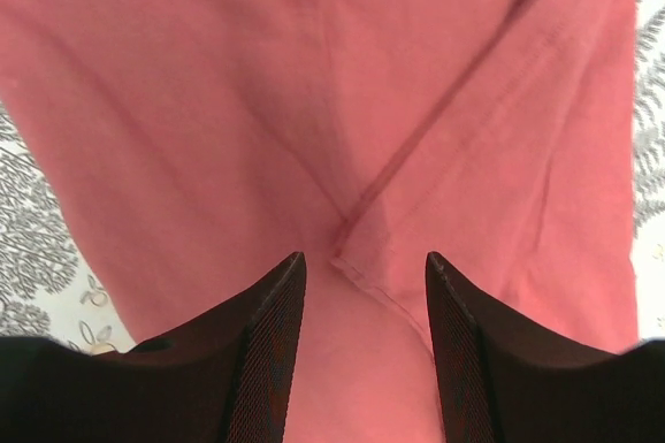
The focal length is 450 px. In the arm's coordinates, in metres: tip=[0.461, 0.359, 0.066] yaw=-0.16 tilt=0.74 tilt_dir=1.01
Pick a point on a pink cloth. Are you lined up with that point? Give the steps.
Pink cloth: at (234, 94)
Spot straight below the gripper: (334, 232)
Offset right in the picture ≈ -0.036 m
Offset up in the picture ≈ 0.054 m
Picture right, in the arm's axes = (cos(yaw), sin(yaw)) = (cos(-0.16), sin(-0.16)) = (0.987, -0.159)
Picture up, in the arm's axes = (-sin(yaw), cos(yaw)) = (0.159, 0.987)
Move = offset right × picture right + offset up × picture up = -0.036 × (0.987, -0.159) + 0.054 × (0.159, 0.987) = (-0.027, 0.059) m
Goal = tip + move = (0.461, 0.359) + (-0.027, 0.059) = (0.434, 0.418) m
Length of the move = √((-0.027)² + 0.059²) = 0.065 m
Lined up (within 0.02 m)? 0.065 ≥ 0.02, so no
